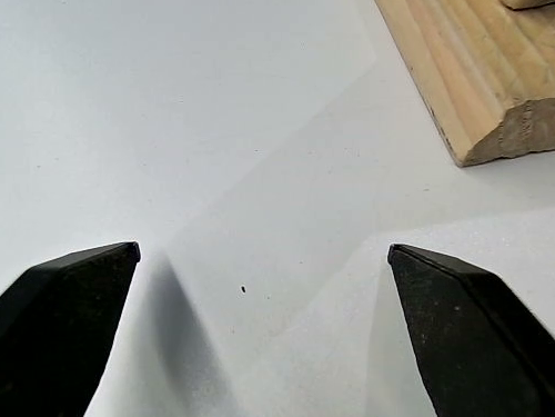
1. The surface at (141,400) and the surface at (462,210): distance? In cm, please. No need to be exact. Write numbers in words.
eleven centimetres
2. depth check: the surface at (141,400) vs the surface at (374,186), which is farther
the surface at (374,186)
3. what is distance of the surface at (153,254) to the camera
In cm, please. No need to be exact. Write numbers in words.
ten centimetres
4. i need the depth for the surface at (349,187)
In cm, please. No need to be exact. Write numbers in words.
eleven centimetres
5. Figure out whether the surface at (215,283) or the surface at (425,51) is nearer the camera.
the surface at (215,283)
